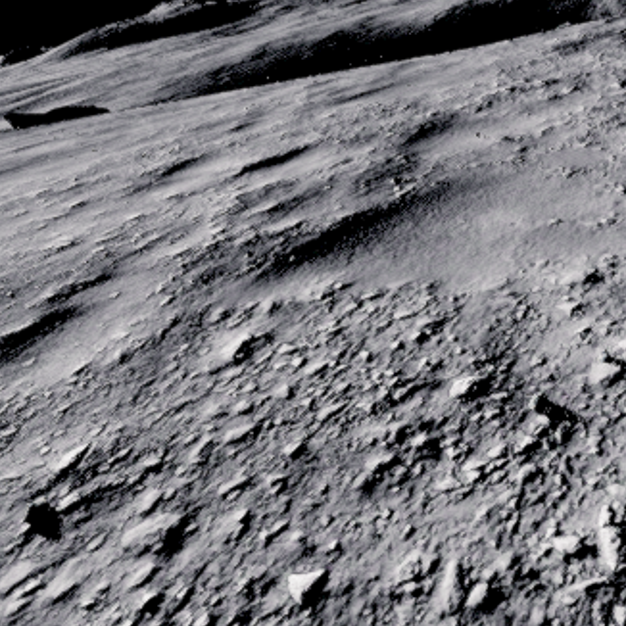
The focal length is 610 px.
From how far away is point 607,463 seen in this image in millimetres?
1245

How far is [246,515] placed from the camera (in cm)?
146

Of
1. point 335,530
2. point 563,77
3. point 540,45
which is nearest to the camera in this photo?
point 335,530

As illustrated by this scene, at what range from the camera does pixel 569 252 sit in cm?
206

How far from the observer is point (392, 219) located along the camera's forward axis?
9.19ft

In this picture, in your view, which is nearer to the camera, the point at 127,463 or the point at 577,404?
the point at 577,404

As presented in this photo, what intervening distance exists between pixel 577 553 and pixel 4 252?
3.87m

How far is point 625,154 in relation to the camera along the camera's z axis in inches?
108

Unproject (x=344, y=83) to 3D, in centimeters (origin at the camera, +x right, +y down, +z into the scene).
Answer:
(41, -294, 758)

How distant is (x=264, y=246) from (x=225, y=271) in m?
0.25

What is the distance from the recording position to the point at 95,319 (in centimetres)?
271

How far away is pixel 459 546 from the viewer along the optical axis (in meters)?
1.20

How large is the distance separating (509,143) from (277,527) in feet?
9.08

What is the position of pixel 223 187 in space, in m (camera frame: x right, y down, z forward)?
(-0.58, -0.86, 4.20)

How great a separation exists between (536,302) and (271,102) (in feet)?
20.8

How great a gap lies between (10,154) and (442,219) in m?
7.72

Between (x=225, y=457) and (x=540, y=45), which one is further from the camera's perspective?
(x=540, y=45)

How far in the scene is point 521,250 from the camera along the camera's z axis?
2173mm

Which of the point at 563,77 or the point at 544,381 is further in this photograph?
the point at 563,77

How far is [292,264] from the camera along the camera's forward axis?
2.66 meters

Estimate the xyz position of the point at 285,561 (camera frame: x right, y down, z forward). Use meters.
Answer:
(-0.04, 0.48, 1.32)

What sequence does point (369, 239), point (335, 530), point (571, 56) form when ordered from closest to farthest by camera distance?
1. point (335, 530)
2. point (369, 239)
3. point (571, 56)

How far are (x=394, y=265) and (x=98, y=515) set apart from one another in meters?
1.28
